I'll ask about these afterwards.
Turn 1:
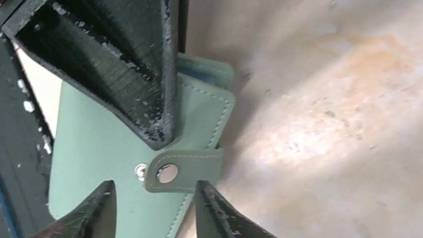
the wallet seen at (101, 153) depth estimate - 18.9 centimeters
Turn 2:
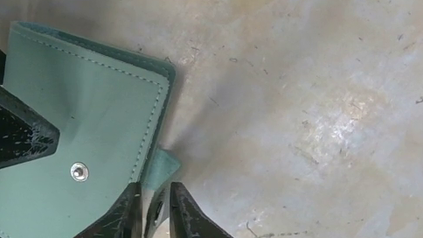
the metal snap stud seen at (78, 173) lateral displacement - 3.6 centimeters left
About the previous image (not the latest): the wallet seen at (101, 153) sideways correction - 2.8 centimeters left
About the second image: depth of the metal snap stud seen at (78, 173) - 17.1 centimeters
